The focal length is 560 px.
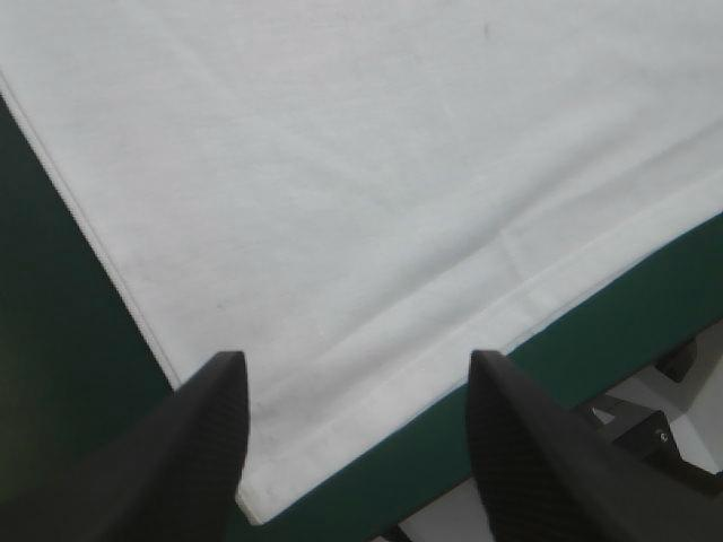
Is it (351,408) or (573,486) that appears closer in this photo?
(573,486)

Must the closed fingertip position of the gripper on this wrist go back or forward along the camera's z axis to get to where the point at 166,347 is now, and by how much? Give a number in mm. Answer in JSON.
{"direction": "forward", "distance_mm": 105}

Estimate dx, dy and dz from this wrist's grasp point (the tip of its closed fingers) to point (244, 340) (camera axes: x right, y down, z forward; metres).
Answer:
(-0.049, 0.009, 0.114)

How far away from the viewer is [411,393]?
0.843 ft

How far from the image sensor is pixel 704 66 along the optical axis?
0.30 meters

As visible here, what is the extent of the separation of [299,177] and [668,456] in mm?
305

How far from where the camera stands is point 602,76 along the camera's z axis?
0.28 meters

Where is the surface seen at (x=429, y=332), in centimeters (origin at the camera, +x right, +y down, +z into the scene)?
(3.4, 4.2, 26.0)

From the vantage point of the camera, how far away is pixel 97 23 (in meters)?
0.22

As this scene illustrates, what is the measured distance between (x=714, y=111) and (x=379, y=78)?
0.19 m

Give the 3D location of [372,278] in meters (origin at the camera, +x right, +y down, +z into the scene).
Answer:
(0.007, 0.016, 0.251)

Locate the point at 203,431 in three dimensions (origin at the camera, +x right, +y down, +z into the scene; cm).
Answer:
(-2.4, 3.0, 9.0)

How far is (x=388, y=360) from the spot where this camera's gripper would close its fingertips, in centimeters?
13.7

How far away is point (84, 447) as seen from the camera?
218 millimetres

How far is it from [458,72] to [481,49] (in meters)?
0.02

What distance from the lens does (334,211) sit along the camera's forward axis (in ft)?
0.81

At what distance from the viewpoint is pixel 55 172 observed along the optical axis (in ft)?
0.70

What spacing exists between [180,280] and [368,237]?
8.2cm

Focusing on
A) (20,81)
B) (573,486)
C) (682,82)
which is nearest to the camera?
(573,486)

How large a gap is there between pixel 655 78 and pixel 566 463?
0.912ft

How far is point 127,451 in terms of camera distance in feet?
0.26

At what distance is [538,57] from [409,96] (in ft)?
0.23

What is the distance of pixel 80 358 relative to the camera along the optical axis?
21.8cm

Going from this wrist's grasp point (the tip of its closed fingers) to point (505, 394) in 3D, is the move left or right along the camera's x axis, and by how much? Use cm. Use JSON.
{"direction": "right", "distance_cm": 2.4}

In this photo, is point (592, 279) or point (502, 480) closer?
point (502, 480)

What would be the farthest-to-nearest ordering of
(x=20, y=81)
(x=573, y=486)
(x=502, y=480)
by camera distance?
(x=20, y=81) → (x=502, y=480) → (x=573, y=486)
